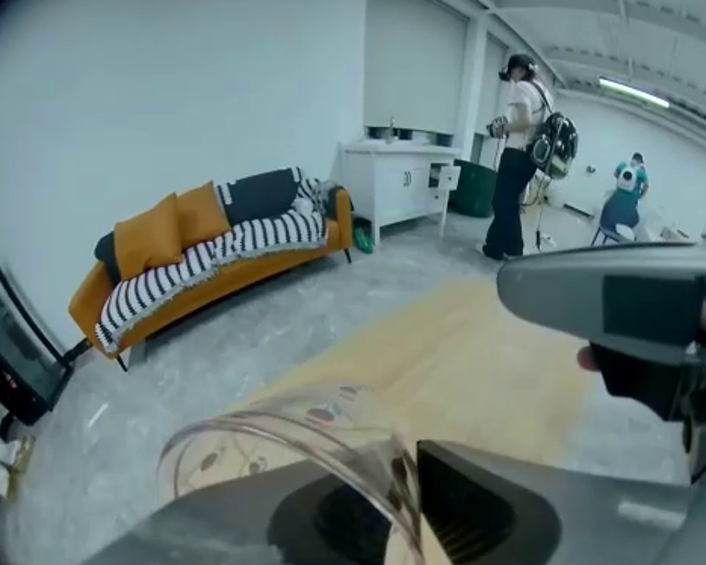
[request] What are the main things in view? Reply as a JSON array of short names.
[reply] ["sofa", "cushions", "blanket", "cabinet", "faucet", "people", "backpack", "clear plastic cup", "gripper", "ceiling light"]
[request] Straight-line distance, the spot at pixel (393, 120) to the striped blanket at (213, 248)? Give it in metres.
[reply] 1.93 meters
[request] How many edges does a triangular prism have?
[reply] A triangular prism has nine edges.
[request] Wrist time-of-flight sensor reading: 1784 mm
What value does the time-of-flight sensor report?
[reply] The time-of-flight sensor reports 1784 mm.
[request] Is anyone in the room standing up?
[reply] Yes, someone is standing.
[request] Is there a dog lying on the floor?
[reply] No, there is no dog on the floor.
